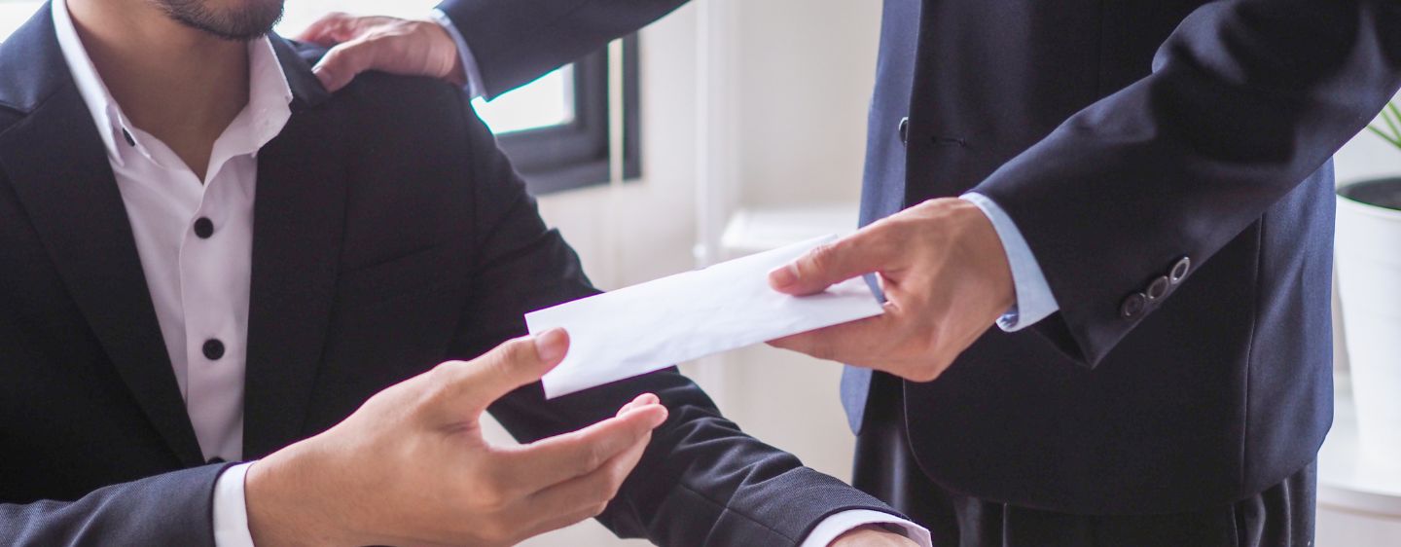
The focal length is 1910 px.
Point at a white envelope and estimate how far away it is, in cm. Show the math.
Pixel: (691, 320)
Edges: (531, 331), (865, 283)
Apparent size = sqrt((865 - 531)**2 + (331 - 283)**2) = 337 px
Physical size ~ 17.4 cm
Depth = focal length * physical size / apparent size = 1910 * 17.4 / 337 = 98.6 cm
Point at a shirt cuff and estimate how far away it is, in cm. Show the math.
Pixel: (1021, 270)
Edges: (990, 198), (1037, 321)
Apparent size = sqrt((1037 - 990)**2 + (321 - 198)**2) = 132 px
Physical size ~ 7.2 cm
Depth = focal length * physical size / apparent size = 1910 * 7.2 / 132 = 104.2 cm
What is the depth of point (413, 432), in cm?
95.8
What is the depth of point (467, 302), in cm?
133.5
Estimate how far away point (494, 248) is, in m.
1.328
